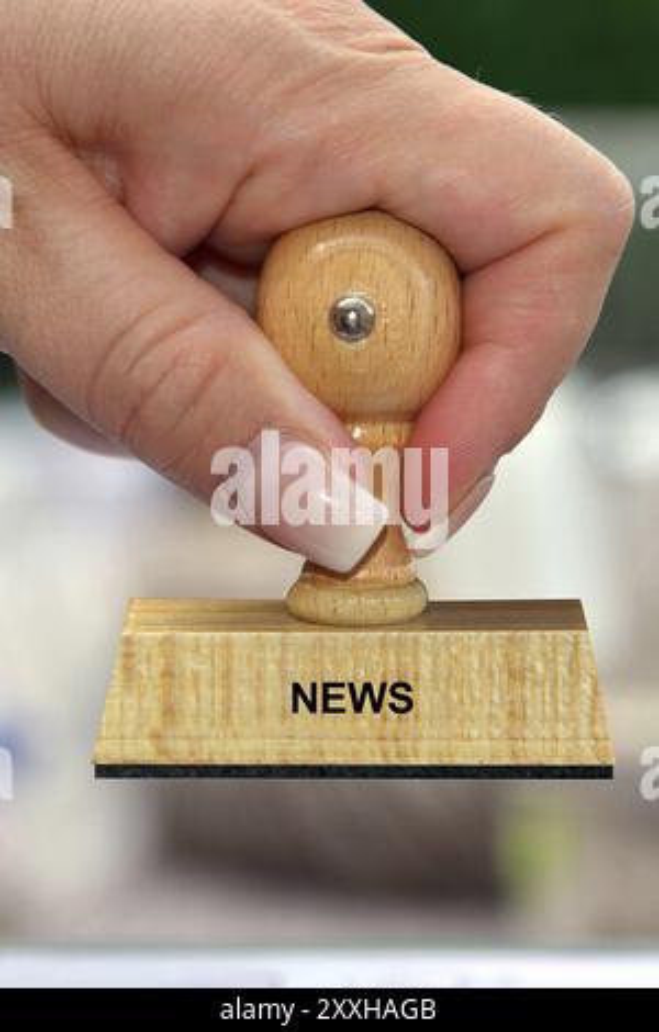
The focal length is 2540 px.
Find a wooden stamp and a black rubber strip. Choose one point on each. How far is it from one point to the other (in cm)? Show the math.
Wooden stamp: at (367, 618), depth ≈ 35.8 cm
Black rubber strip: at (350, 774), depth ≈ 35.0 cm
Offset in the image plane ≈ 2.1 cm
Depth offset = 35.8 − 35.0 = 0.8 cm
Distance = √(offset in the image plane² + depth offset²) = √(2.1² + 0.8²) = 2.2 cm
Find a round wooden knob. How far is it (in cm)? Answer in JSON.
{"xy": [365, 369], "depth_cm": 34.8}
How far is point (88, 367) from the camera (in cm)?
35.0
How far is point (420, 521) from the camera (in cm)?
35.9
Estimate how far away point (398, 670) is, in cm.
35.1
